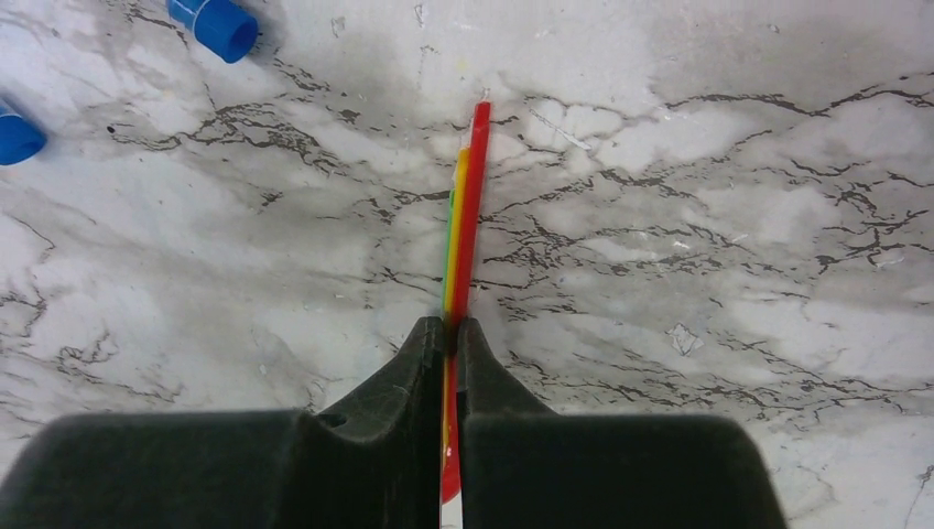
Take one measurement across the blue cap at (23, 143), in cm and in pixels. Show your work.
Physical span ~ 1.2 cm
Edge pixels: (23, 118), (23, 160)
Span in the image = 160 - 118 = 42 px
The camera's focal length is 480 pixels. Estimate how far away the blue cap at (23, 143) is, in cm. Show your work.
Depth = focal length * physical span / span in the image = 480 * 1.2 / 42 = 13.7 cm
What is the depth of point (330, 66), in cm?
12.1
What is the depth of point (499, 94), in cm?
11.9
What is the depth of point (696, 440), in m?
0.03
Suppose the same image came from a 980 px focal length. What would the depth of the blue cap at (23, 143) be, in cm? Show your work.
Depth = focal length * physical span / span in the image = 980 * 1.2 / 42 = 28.0 cm
